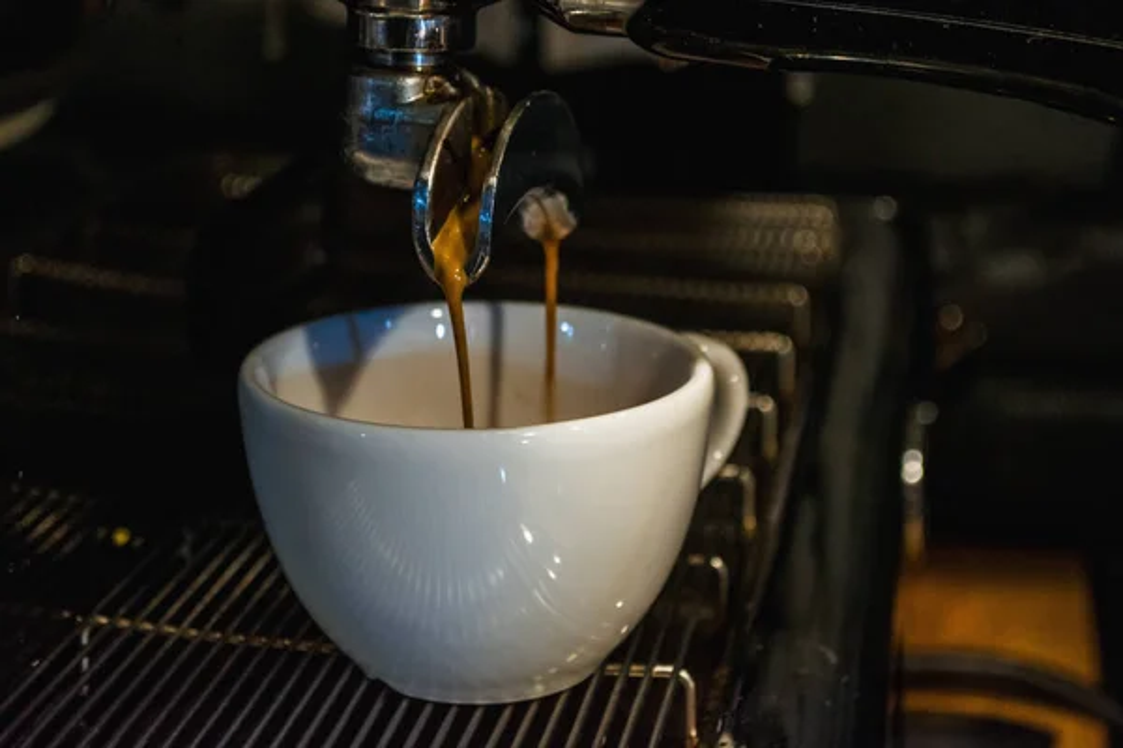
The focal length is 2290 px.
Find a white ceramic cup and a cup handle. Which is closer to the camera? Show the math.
White ceramic cup: pixel (483, 498), depth ≈ 40.5 cm
Cup handle: pixel (723, 402), depth ≈ 46.6 cm
Depths: 40.5 < 46.6
Closer to the camera: white ceramic cup
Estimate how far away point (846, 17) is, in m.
0.409
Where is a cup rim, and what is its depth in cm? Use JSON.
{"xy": [556, 427], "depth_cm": 40.7}
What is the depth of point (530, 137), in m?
0.442
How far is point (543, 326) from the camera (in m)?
0.481
